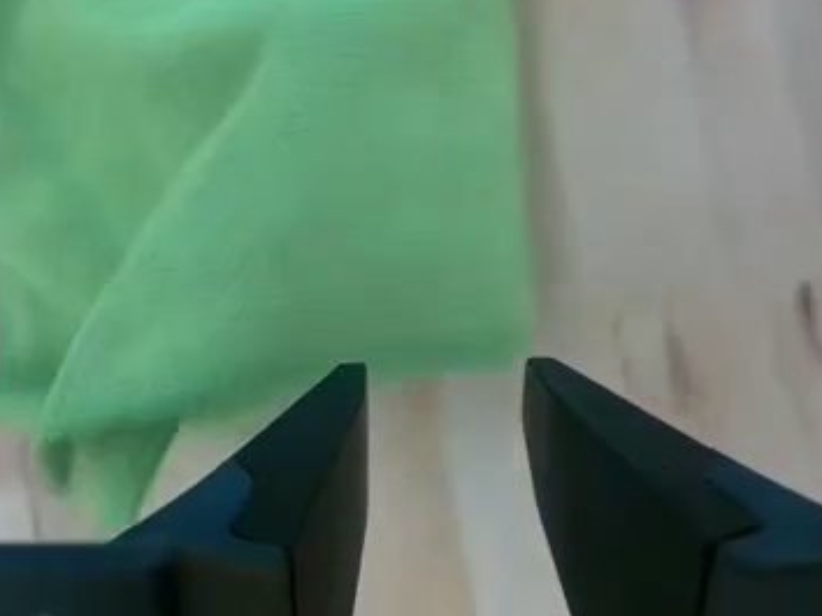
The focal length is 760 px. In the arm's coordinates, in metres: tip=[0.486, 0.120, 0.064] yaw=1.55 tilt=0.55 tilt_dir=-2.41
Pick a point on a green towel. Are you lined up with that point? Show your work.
Green towel: at (217, 8)
Where the gripper would land: (527, 360)
Gap right in the picture: about -0.060 m
Gap up in the picture: about 0.077 m
Picture right, in the arm's axes = (cos(yaw), sin(yaw)) = (cos(1.55), sin(1.55)) = (0.021, 1.000)
Picture up, in the arm's axes = (-sin(yaw), cos(yaw)) = (-1.000, 0.021)
Move = gap right * picture right + gap up * picture up = -0.060 * (0.021, 1.000) + 0.077 * (-1.000, 0.021) = (-0.078, -0.058) m
Goal = tip + move = (0.486, 0.120) + (-0.078, -0.058) = (0.408, 0.062) m
Length of the move = sqrt((-0.078)^2 + (-0.058)^2) = 0.097 m
Lined up (within 0.02 m)? 0.097 >= 0.02, so no
